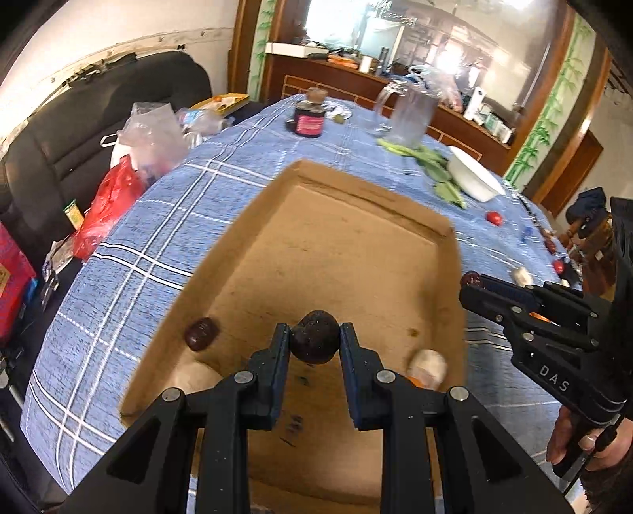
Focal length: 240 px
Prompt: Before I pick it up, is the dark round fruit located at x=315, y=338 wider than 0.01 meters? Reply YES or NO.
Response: YES

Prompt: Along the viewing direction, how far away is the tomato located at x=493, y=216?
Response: about 0.354 meters

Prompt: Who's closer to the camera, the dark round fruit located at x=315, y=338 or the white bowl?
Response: the dark round fruit

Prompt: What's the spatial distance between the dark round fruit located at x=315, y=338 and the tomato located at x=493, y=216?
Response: about 0.427 meters

